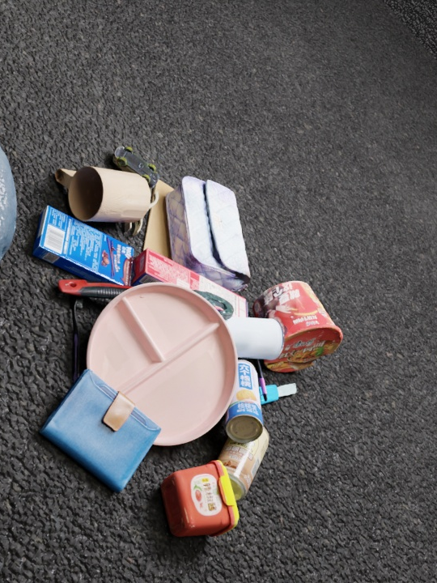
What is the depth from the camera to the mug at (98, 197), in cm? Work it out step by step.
Edges: (67, 194), (152, 194)
Actual size across the line of sight ~ 13.4 cm
Size in the image = 152 - 67 = 85 px
Focal length ~ 740 px
Distance from the camera = focal length * actual size / size in the image = 740 * 13.4 / 85 = 116.7 cm
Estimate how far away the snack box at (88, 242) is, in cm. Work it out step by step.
Edges: (37, 229), (131, 272)
Actual size across the line of sight ~ 15.6 cm
Size in the image = sqrt((131 - 37)**2 + (272 - 229)**2) = 103 px
Distance from the camera = focal length * actual size / size in the image = 740 * 15.6 / 103 = 112.1 cm
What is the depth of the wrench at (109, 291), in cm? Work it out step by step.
Edges: (60, 291), (247, 307)
Actual size across the line of sight ~ 27.9 cm
Size in the image = sqrt((247 - 60)**2 + (307 - 291)**2) = 188 px
Distance from the camera = focal length * actual size / size in the image = 740 * 27.9 / 188 = 109.8 cm
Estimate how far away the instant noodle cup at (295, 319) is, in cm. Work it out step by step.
Edges: (266, 289), (311, 365)
Actual size across the line of sight ~ 14.9 cm
Size in the image = sqrt((311 - 266)**2 + (365 - 289)**2) = 88 px
Distance from the camera = focal length * actual size / size in the image = 740 * 14.9 / 88 = 125.3 cm
